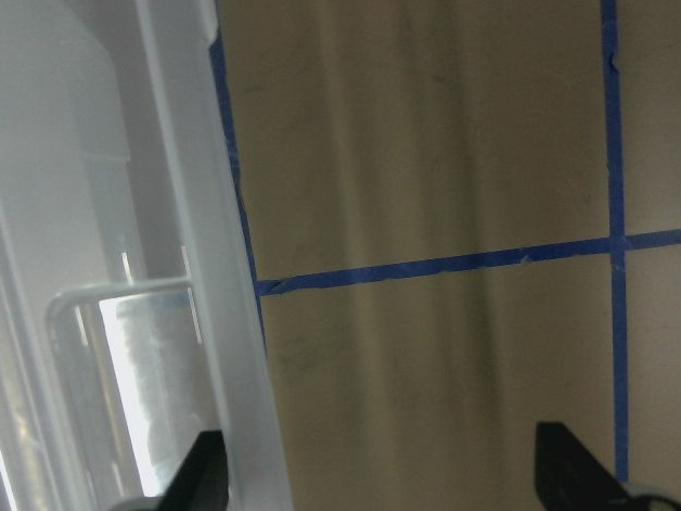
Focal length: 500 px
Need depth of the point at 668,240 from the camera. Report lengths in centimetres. The distance between the camera and the point at 668,240 comes out to 32.9 cm.
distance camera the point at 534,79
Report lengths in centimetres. Seen from the camera, the point at 534,79 lies at a depth of 30.9 cm.
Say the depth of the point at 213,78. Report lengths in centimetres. The z-distance from the camera to the point at 213,78 is 29.8 cm.
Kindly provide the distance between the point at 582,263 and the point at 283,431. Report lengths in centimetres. The distance from the point at 582,263 to the point at 283,431 is 22.5 cm.
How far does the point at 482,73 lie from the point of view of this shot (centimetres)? The point at 482,73 has a depth from the camera of 30.6 cm.
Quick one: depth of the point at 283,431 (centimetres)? The distance from the camera to the point at 283,431 is 33.3 cm.
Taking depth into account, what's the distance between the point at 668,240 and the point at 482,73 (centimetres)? Straight-line distance, the point at 668,240 to the point at 482,73: 16.6 cm.
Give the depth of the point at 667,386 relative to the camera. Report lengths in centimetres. In this image, the depth of the point at 667,386 is roughly 34.5 cm.
